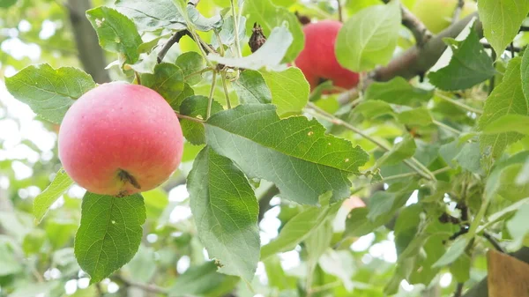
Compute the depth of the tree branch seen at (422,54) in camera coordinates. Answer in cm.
87.9
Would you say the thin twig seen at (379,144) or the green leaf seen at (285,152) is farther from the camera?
thin twig
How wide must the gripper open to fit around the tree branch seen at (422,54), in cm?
2.2
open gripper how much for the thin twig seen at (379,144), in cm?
0.3
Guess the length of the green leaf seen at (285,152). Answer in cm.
9.0
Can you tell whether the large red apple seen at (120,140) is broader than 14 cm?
No
